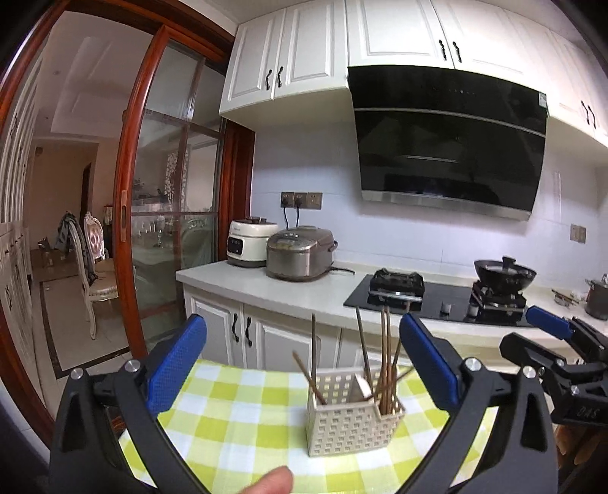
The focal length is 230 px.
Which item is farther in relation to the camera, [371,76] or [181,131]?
[181,131]

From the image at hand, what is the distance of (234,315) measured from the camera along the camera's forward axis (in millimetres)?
876

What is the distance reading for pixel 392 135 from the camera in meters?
0.843

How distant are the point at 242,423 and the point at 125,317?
0.873 metres

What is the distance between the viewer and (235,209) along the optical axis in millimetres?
1462

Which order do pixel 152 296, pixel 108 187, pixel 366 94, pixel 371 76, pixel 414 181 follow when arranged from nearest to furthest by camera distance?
pixel 371 76
pixel 366 94
pixel 414 181
pixel 152 296
pixel 108 187

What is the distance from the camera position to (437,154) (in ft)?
2.651

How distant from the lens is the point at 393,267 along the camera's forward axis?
3.782ft

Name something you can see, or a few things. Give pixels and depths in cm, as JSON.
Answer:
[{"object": "range hood", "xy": [448, 144], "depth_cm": 75.8}, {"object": "green-and-white checked tablecloth", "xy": [236, 414], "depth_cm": 36.1}, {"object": "white perforated utensil basket", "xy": [352, 416], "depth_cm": 25.4}, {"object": "wok", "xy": [504, 272], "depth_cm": 60.8}, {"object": "wooden sliding door", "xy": [129, 213], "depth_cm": 82.4}, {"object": "black gas hob", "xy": [437, 300], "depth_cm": 76.2}]

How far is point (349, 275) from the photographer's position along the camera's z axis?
1118mm

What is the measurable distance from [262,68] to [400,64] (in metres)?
0.680

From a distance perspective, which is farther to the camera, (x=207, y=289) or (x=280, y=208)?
(x=280, y=208)

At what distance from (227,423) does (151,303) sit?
932 millimetres

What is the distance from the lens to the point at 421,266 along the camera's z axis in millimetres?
1089

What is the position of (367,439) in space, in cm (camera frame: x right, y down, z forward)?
(10.3, 30.4, 27.4)

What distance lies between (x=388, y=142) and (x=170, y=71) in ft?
3.856

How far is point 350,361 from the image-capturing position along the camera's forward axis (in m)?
0.696

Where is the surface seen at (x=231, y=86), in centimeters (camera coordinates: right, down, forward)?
(-39.6, -90.1, 102.0)
